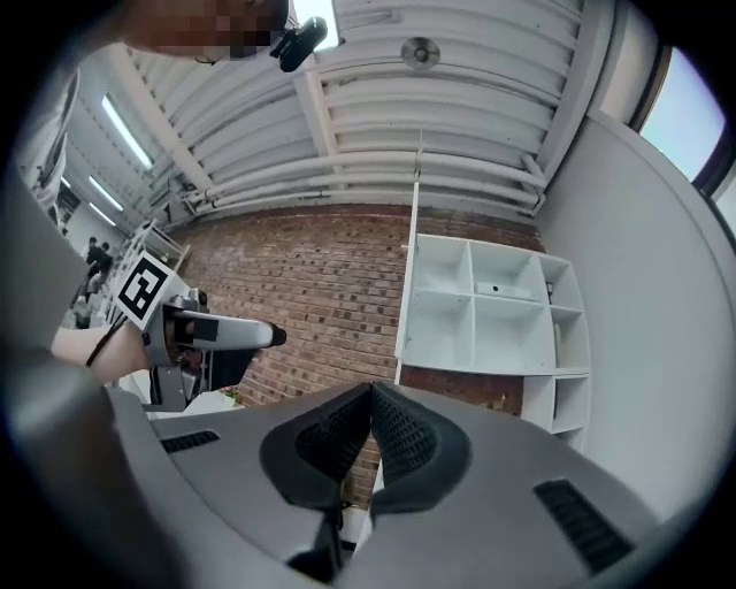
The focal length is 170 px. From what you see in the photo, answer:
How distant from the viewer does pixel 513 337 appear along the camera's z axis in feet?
2.918

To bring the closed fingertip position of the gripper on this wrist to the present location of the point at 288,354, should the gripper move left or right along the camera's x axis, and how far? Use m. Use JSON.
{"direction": "left", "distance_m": 0.580}

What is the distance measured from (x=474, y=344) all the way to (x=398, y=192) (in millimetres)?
1432

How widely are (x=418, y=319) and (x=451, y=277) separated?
0.385 meters

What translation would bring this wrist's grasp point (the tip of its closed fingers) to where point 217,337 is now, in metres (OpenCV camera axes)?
(-0.137, -0.009, 0.023)

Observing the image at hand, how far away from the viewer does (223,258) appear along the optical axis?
1.686 m

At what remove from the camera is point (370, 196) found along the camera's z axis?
1614mm

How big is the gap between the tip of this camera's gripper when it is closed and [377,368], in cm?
102.0

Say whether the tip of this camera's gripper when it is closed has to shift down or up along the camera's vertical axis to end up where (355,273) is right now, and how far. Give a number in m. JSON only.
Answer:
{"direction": "up", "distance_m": 0.196}

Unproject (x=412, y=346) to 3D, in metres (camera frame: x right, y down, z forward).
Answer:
(0.241, 0.320, 0.962)

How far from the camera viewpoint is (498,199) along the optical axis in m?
1.277

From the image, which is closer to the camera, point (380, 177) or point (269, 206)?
point (380, 177)

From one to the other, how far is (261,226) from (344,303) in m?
1.514

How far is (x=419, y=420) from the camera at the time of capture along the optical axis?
6.6 cm

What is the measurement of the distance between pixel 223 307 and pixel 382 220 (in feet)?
5.745

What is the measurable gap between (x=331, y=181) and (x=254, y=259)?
43.21 inches

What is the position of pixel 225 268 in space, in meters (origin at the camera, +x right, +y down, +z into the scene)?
(-1.613, -0.256, 1.602)

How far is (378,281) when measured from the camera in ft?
4.217

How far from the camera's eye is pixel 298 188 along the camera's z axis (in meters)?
1.592

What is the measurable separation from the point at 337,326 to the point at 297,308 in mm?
365

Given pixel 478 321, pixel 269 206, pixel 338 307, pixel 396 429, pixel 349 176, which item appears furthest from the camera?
pixel 269 206

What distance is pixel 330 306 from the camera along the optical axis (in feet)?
4.099

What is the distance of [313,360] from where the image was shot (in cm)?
109.5

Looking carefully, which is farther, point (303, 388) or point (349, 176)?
point (349, 176)

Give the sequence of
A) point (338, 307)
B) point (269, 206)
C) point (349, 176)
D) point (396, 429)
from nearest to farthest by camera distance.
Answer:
point (396, 429)
point (338, 307)
point (349, 176)
point (269, 206)

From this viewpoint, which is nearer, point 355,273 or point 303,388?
point 303,388

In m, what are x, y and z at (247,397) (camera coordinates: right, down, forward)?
(-0.910, 0.787, 1.011)
